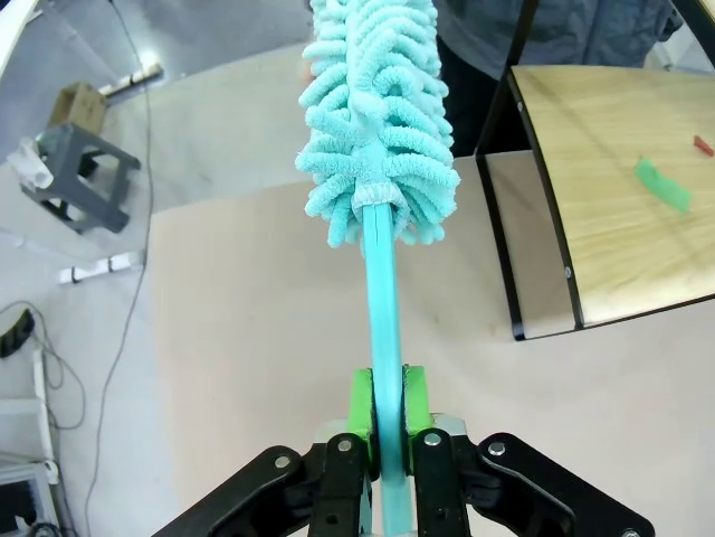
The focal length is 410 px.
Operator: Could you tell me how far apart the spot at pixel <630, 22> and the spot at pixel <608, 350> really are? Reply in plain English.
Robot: Close to 39.8 centimeters.
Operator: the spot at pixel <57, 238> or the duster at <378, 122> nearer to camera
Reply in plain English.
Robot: It looks like the duster at <378, 122> is nearer.
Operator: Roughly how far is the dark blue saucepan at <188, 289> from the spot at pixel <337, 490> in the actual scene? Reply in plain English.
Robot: I can't find the dark blue saucepan in this picture.
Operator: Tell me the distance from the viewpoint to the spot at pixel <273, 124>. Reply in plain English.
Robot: 150.2 centimeters or so.
